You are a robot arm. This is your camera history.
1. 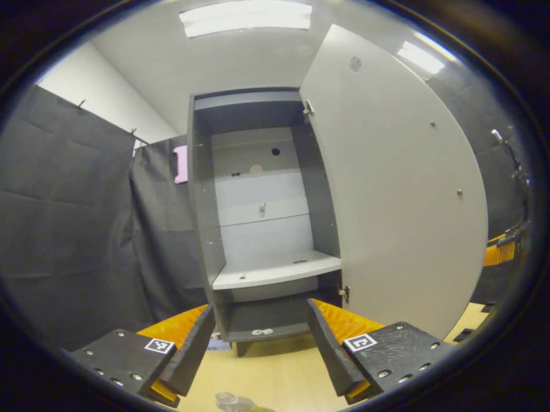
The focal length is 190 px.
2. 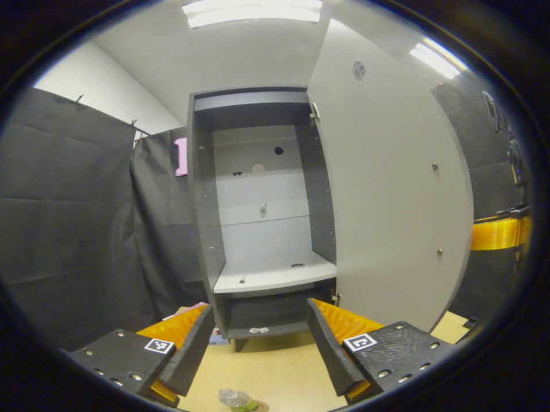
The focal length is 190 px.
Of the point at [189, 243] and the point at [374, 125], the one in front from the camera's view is the point at [374, 125].
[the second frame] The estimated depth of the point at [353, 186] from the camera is 0.381 metres.
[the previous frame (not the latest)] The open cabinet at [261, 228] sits 0.737 metres from the camera.
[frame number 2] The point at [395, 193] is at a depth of 0.256 metres.
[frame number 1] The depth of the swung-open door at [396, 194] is 0.258 metres.
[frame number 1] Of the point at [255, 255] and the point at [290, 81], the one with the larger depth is the point at [290, 81].
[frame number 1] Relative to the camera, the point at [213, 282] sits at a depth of 0.427 metres.
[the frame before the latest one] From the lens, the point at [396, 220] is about 0.265 metres away.
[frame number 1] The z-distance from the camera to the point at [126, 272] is 0.744 metres.
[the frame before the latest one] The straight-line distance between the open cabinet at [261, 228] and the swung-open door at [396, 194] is 0.560 metres.
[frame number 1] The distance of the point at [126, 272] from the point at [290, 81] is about 3.005 metres.
